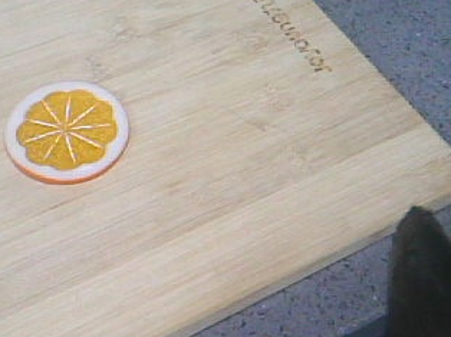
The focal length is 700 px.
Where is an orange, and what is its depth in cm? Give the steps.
Location: (68, 132)
Edge pixels: (6, 132), (128, 132)
Size in pixels = 128 − 6 = 122 px
Actual size ≈ 5.6 cm
Depth = focal length × actual size / size in pixels = 700 × 5.6 / 122 = 32.1 cm
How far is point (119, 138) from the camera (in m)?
0.328
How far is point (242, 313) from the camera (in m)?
0.294
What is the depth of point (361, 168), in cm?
32.4
